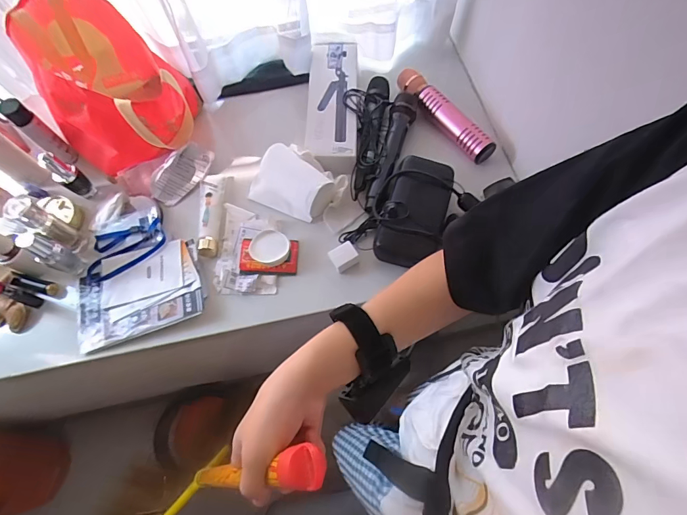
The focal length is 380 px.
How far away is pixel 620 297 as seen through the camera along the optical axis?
0.168 metres

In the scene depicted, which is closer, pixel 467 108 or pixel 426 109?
pixel 426 109

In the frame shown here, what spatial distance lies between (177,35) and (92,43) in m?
0.176

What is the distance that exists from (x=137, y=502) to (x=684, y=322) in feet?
3.476

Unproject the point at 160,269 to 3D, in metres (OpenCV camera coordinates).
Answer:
(-0.306, 0.021, 0.641)

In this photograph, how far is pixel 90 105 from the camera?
2.014ft

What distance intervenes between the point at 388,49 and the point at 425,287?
2.246 feet

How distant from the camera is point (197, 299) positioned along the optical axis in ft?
2.001

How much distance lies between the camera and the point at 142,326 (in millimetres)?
608

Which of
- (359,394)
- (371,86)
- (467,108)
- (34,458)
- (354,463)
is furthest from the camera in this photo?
(34,458)

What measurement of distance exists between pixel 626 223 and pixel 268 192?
0.587 meters

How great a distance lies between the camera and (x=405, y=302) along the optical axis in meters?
0.325

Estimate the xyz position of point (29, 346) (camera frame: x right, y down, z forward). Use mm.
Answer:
(-509, 145, 623)

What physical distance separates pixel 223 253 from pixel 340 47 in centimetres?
48.3

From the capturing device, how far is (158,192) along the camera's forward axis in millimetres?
700

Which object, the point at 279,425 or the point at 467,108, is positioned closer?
the point at 279,425

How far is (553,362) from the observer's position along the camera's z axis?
0.619 feet

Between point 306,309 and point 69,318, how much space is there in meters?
0.409

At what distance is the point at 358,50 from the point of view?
0.808 meters

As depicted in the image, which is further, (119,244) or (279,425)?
(119,244)

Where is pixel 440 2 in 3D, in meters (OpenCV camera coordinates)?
(0.202, -0.534, 0.802)

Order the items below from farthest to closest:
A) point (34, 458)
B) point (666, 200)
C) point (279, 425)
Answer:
point (34, 458) → point (279, 425) → point (666, 200)

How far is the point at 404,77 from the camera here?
0.779m
